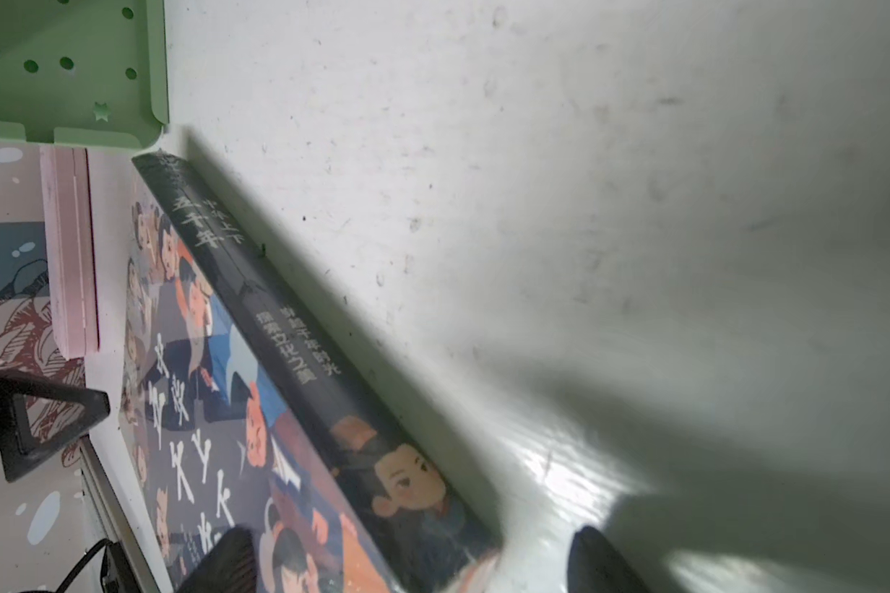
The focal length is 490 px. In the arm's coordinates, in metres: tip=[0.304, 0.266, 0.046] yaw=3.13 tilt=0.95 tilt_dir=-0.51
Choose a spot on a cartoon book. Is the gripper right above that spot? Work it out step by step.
Cartoon book: at (267, 444)
Going straight down, the gripper lands at: (509, 495)
Gap right in the image ≈ -0.067 m
Gap up in the image ≈ -0.002 m
Image right, in the arm's axes = (cos(yaw), sin(yaw)) = (cos(3.13), sin(3.13)) = (-1.000, 0.012)
Image up, in the arm's axes = (-sin(yaw), cos(yaw)) = (-0.012, -1.000)
Move = gap right · image right + gap up · image up = -0.067 · (-1.000, 0.012) + (-0.002) · (-0.012, -1.000) = (0.067, 0.001) m
Target = tip + move = (0.304, 0.266) + (0.067, 0.001) = (0.371, 0.267) m
Distance to move = √(0.067² + 0.001²) = 0.067 m
Lined up (within 0.02 m)? 0.067 ≥ 0.02, so no
